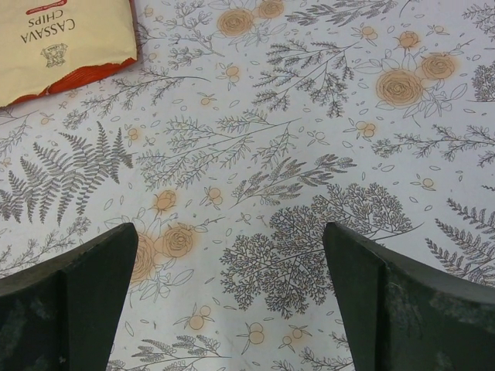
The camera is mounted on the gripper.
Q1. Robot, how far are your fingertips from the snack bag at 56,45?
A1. 34.2 cm

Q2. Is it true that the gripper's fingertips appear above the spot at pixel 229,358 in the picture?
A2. yes

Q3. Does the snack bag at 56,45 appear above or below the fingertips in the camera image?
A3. above

